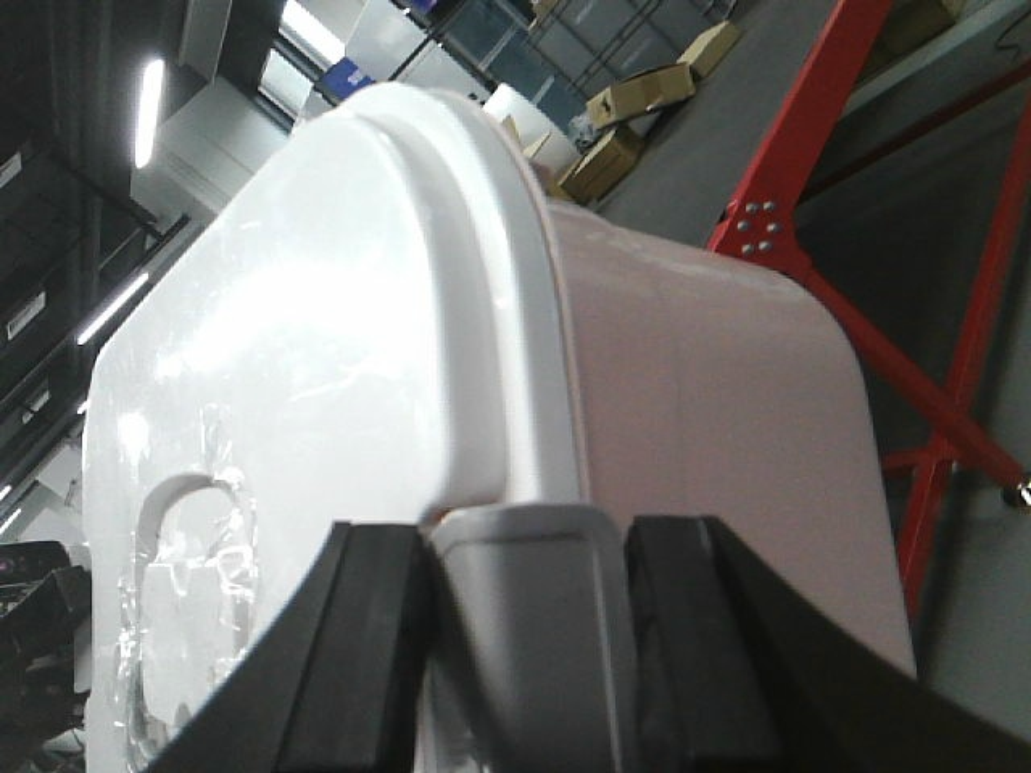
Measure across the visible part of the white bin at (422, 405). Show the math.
Physical size: about 28.8 cm
Opposite edges: (86, 448), (852, 351)
Apparent size = sqrt((852 - 86)^2 + (448 - 351)^2) = 772 px
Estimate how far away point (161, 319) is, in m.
0.26
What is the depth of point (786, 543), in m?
0.22
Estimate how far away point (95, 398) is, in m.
0.32
